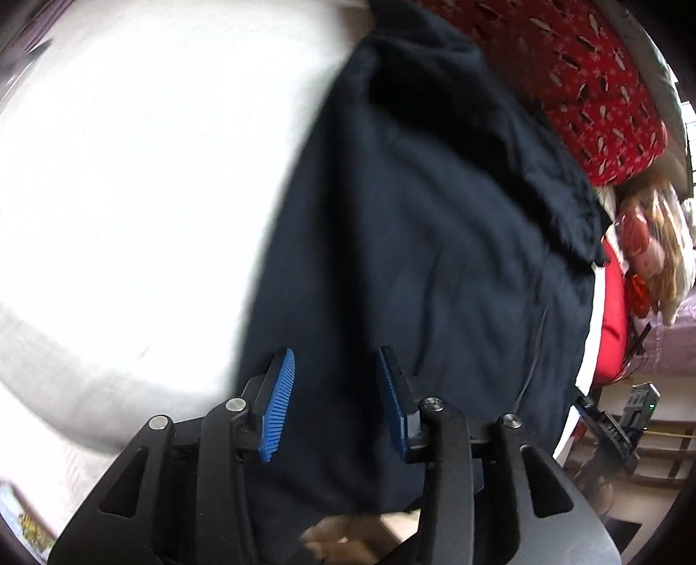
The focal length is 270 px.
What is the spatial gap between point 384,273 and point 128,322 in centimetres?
14.4

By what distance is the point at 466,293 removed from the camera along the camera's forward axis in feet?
0.477

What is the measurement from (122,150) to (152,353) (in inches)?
5.17

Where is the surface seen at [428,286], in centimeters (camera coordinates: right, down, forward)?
(5.1, 0.1, 14.1)

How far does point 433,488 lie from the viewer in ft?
0.146

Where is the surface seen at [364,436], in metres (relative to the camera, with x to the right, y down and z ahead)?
(0.015, 0.079, 0.122)

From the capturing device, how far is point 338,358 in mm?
131

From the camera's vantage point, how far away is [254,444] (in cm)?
6.3

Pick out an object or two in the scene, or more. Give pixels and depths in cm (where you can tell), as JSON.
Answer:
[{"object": "large dark navy garment", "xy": [426, 244], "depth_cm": 14.5}, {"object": "red patterned blanket", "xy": [587, 74]}, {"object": "doll", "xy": [653, 248]}, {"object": "red cushion", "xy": [611, 330]}, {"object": "white bed sheet", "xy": [131, 174], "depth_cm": 11.8}]

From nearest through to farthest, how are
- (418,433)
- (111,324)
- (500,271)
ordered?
(418,433), (111,324), (500,271)

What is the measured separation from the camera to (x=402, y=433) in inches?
2.66

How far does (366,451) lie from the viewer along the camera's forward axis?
12.0 cm

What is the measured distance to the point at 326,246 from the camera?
139 mm

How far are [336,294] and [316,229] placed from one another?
0.037m

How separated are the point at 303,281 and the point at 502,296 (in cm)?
12.7

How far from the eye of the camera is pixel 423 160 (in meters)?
0.148

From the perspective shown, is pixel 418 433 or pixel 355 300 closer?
pixel 418 433

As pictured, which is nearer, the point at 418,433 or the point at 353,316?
the point at 418,433
